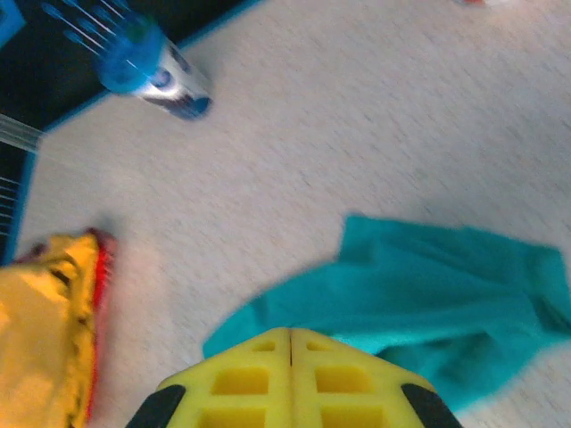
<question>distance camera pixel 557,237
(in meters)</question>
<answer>0.218 m.</answer>
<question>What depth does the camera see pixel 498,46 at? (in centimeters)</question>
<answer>26.9 cm.</answer>
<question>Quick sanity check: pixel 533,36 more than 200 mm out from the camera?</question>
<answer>Yes.</answer>
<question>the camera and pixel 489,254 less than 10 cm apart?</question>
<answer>No.</answer>
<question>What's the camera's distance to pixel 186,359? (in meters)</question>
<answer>0.353 m.</answer>
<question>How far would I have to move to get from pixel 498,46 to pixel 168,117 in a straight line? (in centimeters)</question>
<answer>39.4 cm.</answer>
